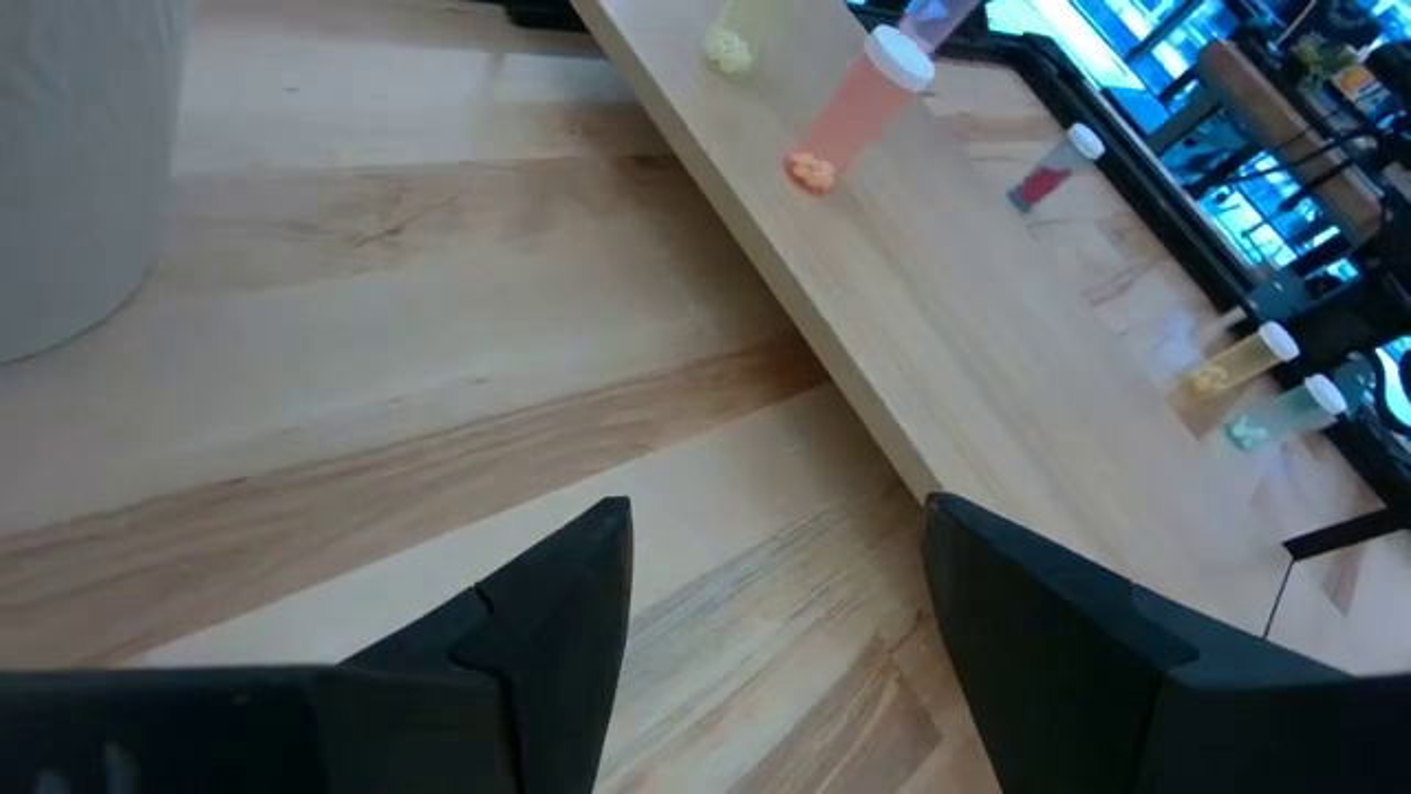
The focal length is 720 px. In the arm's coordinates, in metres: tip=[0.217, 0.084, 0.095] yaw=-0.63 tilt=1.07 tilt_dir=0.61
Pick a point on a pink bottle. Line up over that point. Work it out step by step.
Pink bottle: at (889, 76)
Where the gripper would land: (535, 689)
Offset right in the image ≈ 0.063 m
Offset up in the image ≈ 0.192 m
Image right, in the arm's axes = (cos(yaw), sin(yaw)) = (cos(-0.63), sin(-0.63)) = (0.808, -0.589)
Image up, in the arm's axes = (-sin(yaw), cos(yaw)) = (0.589, 0.808)
Move = offset right × image right + offset up × image up = 0.063 × (0.808, -0.589) + 0.192 × (0.589, 0.808) = (0.164, 0.118) m
Target = tip + move = (0.217, 0.084) + (0.164, 0.118) = (0.381, 0.202) m
Length of the move = √(0.164² + 0.118²) = 0.202 m
Lined up already (within 0.02 m)? 0.202 ≥ 0.02, so no
